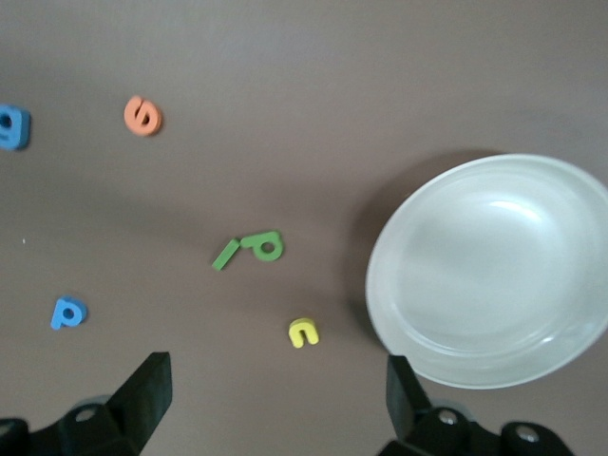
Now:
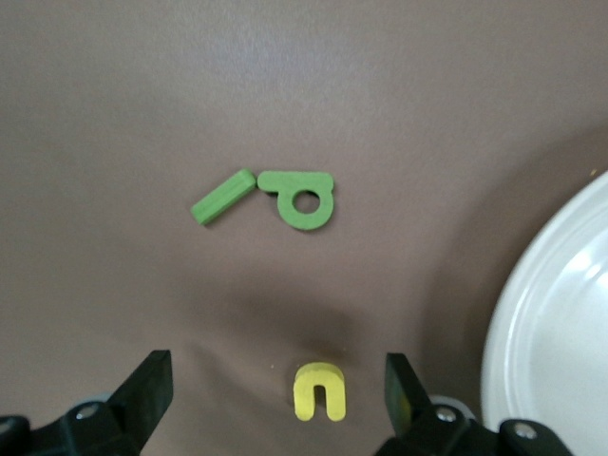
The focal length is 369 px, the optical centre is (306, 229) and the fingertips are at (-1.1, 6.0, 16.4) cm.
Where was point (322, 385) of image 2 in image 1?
[303, 329]
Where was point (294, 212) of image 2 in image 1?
[263, 254]
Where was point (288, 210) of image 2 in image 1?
[260, 253]
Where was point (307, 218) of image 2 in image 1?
[271, 255]
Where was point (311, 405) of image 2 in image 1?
[300, 340]
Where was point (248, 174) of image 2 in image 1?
[235, 241]
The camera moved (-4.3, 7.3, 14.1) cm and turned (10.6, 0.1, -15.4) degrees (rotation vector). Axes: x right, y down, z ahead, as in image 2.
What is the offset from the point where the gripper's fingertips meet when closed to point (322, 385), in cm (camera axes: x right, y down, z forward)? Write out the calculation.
Match in image 1: (303, 329)
Lens distortion: small
Corrected for the turn = (303, 329) rotated by (-10.6, -0.1, 15.4) degrees = (264, 401)
Disparity in x = 264 - 322 = -58 px
Pixels from centre = 264 - 306 = -42 px
Depth = (focal length * move right - pixels from centre * move ahead) / disparity = (369 * (-4.3) - (-42) * 14.1) / (-58) = (-1586.7 - (-592.2)) / (-58) = -994.5 / (-58) = 17.1 cm
Right of the camera = (x - centre x) * depth / focal length = (322 - 306) * 17.1 / 369 = 0.7 cm
Down from the camera = (y - centre y) * depth / focal length = (385 - 229) * 17.1 / 369 = 7.2 cm
Offset = (right, down, depth) - fingertips = (0.7, 7.2, 17.1) - (-1.1, 6.0, 16.4) = (1.8, 1.2, 0.7) cm
Between the fingers? maybe
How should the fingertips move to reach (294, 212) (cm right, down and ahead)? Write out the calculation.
Match in image 1: (263, 254)
Lens distortion: small
Corrected for the turn = (263, 254) rotated by (-10.6, -0.1, 15.4) degrees = (247, 310)
Disparity in y = 310 - 212 = 98 px
Pixels from centre = 310 - 229 = 81 px
Depth = (focal length * move down - pixels from centre * move ahead) / disparity = (369 * 7.3 - 81 * 14.1) / 98 = (2693.7 - 1142.1) / 98 = 1551.6 / 98 = 15.8 cm
Right of the camera = (x - centre x) * depth / focal length = (294 - 306) * 15.8 / 369 = -0.5 cm
Down from the camera = (y - centre y) * depth / focal length = (212 - 229) * 15.8 / 369 = -0.7 cm
Offset = (right, down, depth) - fingertips = (-0.5, -0.7, 15.8) - (-1.1, 6.0, 16.4) = (0.6, -6.7, -0.6) cm
Between the fingers? no
